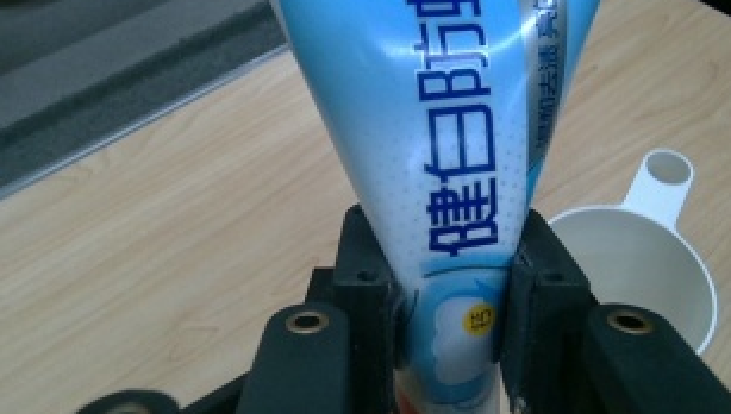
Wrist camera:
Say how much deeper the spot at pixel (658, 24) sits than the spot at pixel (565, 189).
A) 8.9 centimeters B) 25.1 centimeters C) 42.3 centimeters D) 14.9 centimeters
A
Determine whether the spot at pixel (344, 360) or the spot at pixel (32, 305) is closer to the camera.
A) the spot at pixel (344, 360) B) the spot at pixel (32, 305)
A
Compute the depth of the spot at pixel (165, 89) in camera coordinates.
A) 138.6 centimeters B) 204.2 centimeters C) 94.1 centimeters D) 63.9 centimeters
A
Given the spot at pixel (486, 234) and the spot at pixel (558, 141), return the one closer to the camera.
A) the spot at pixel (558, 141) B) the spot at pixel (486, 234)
B
